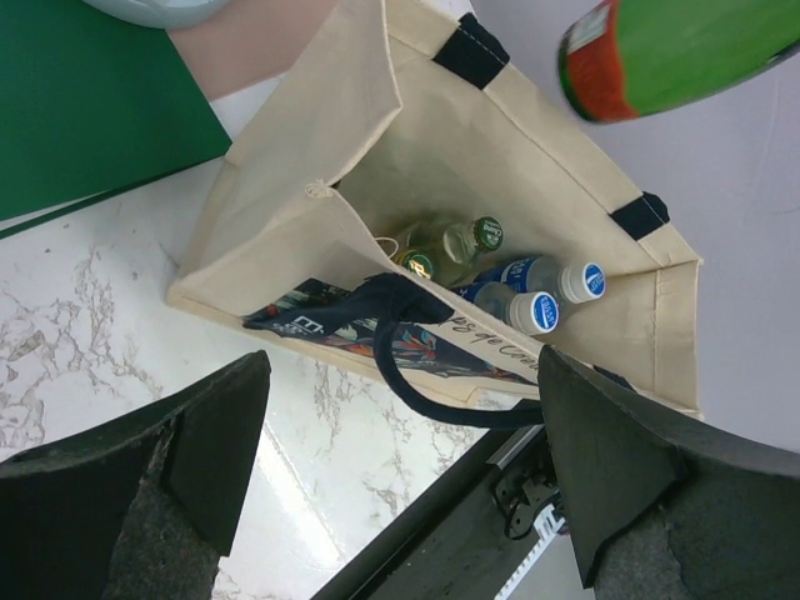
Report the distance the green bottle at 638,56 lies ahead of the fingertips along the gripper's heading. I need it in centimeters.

15.9cm

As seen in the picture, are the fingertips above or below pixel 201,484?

above

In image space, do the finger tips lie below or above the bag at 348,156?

below

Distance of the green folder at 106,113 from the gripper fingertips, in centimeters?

34.9cm

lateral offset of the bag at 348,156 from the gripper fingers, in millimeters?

left: 25mm

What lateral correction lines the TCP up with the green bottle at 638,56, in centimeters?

right: 11.3cm

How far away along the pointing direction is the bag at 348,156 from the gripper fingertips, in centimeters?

10.9cm

